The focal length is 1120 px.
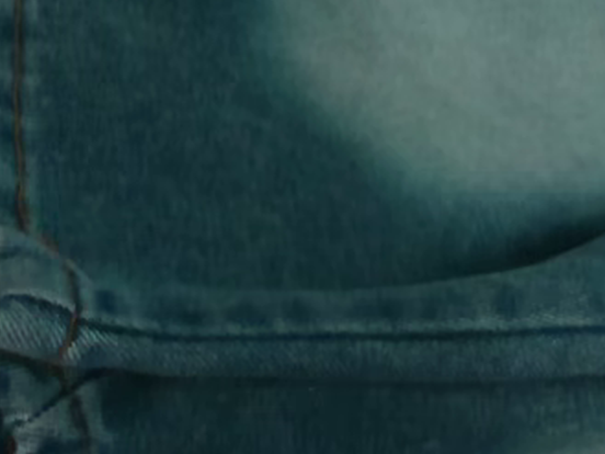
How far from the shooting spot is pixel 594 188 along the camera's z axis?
1.021ft

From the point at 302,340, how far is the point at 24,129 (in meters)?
0.073

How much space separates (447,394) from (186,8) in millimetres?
108

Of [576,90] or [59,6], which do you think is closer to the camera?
[59,6]

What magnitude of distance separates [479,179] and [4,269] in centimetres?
13.5

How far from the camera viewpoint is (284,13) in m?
0.279

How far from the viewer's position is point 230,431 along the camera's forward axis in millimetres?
229

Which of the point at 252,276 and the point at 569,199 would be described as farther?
the point at 569,199

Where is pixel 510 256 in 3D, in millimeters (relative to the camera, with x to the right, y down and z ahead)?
(52, 7, 288)

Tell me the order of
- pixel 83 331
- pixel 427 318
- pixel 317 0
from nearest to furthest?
1. pixel 83 331
2. pixel 427 318
3. pixel 317 0

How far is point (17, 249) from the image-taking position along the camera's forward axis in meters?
0.207

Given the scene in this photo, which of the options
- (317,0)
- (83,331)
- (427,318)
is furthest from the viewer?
(317,0)

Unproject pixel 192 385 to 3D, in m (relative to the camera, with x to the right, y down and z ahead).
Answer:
(-0.022, 0.032, 0.227)

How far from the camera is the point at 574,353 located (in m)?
0.258

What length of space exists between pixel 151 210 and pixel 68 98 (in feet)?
0.100

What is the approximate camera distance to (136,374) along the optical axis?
22.3cm

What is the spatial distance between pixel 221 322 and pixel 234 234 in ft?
0.111

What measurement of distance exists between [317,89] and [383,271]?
0.048m

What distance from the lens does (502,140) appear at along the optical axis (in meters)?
0.302

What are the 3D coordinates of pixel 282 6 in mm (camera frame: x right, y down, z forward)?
(-5, -56, 280)

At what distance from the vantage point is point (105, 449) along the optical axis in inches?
8.51

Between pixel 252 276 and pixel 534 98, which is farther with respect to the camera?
pixel 534 98

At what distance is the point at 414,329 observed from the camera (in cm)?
24.0
